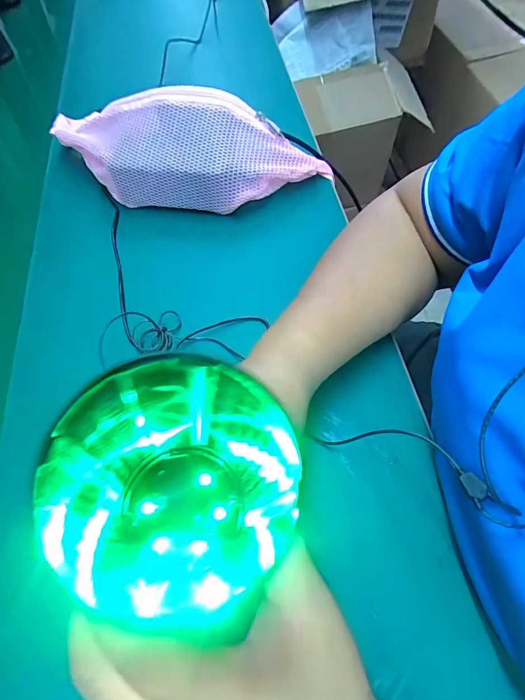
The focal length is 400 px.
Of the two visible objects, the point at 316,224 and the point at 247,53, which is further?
the point at 247,53

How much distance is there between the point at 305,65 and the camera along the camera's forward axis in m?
0.872

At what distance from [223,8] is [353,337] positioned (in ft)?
2.604

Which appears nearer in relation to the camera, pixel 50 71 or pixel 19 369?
pixel 19 369

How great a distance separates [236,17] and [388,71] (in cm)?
35.5

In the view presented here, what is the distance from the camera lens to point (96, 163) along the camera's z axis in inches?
17.39

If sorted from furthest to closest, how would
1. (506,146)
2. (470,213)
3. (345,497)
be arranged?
1. (345,497)
2. (470,213)
3. (506,146)

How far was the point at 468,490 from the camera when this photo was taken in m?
0.217

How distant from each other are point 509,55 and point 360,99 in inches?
16.75

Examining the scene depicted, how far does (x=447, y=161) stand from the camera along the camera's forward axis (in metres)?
0.291

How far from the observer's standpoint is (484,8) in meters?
1.043

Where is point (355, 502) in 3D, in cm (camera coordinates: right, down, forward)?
(6.9, 11.2, 29.4)

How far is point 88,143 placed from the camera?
1.435 feet

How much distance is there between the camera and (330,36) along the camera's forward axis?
83.2cm

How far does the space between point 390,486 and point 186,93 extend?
0.423 m

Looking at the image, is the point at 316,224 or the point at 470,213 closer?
the point at 470,213

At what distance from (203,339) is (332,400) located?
12.9cm

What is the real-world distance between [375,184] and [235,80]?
0.483m

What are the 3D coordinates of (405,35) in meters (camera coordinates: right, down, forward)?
(0.362, -0.797, 1.007)

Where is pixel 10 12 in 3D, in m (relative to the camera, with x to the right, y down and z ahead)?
(-0.513, -0.689, 0.812)

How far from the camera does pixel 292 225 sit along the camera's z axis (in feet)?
1.494

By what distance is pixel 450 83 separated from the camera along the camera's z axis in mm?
960

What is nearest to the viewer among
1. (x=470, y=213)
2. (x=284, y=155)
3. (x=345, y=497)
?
(x=470, y=213)
